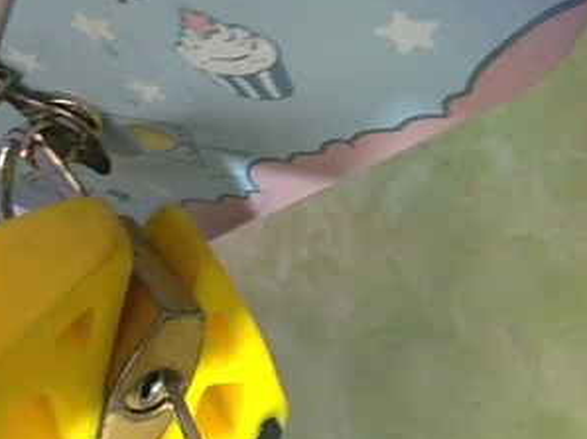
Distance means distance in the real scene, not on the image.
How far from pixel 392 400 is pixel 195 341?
4.66 inches

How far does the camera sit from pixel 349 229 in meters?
0.231

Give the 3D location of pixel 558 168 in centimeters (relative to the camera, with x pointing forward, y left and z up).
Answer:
(16.2, -5.4, 1.0)

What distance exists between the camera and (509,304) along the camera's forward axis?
174 mm

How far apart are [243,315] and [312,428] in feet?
0.489

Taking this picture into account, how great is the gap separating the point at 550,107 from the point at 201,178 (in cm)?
7.4

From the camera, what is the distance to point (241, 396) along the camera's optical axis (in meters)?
0.120

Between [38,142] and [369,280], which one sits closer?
[38,142]

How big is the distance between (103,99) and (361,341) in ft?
0.402

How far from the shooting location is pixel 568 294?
0.523 feet

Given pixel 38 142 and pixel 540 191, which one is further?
pixel 540 191

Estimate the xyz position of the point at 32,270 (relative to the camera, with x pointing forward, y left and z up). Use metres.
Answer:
(0.100, 0.035, -0.007)

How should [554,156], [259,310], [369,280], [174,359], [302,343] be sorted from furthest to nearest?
[259,310] → [302,343] → [369,280] → [554,156] → [174,359]

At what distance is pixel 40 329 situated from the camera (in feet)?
0.311

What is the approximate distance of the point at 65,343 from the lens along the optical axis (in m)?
0.097

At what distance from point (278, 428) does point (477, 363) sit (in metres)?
0.072

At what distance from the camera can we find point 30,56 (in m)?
0.124

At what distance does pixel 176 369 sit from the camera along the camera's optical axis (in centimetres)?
10.6

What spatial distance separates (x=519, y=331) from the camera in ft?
0.562

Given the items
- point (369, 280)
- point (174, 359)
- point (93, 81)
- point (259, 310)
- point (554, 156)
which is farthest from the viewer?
point (259, 310)

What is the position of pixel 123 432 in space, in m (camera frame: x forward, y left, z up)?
(0.107, 0.024, -0.030)

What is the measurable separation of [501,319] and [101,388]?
103 millimetres

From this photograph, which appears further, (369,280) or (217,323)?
(369,280)
